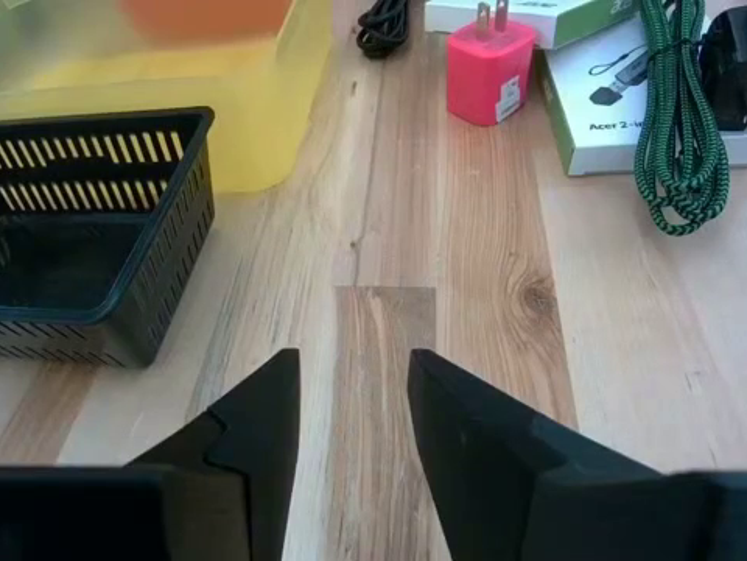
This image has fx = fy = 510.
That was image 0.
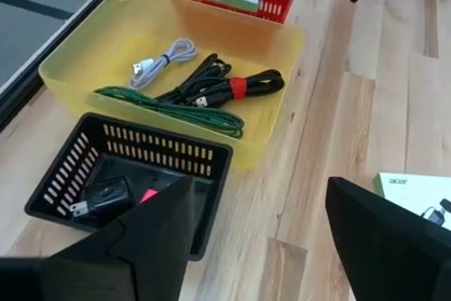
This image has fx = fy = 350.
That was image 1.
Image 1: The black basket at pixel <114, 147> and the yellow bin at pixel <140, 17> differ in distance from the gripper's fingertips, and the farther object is the yellow bin.
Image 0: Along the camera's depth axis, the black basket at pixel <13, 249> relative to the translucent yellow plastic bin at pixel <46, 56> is closer.
